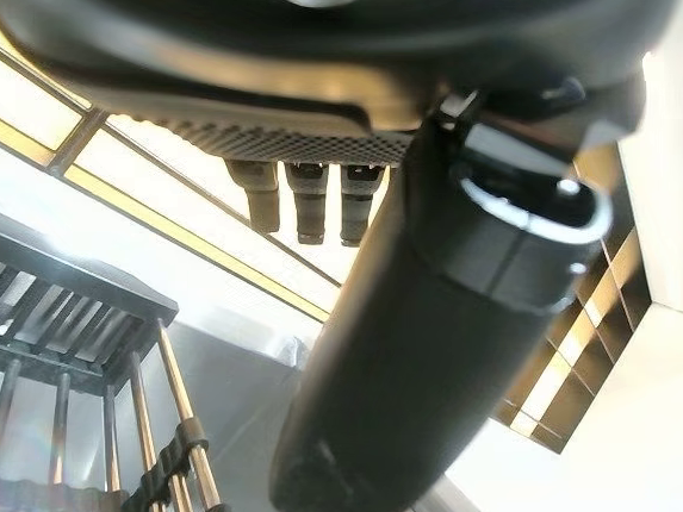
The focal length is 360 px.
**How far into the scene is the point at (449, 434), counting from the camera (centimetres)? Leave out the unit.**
6.7

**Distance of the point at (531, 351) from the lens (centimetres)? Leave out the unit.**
6.2

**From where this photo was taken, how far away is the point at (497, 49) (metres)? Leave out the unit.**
0.045

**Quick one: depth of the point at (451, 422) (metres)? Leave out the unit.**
0.065

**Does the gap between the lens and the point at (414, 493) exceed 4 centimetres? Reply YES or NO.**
YES

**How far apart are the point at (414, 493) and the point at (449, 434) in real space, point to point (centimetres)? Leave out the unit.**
2.0

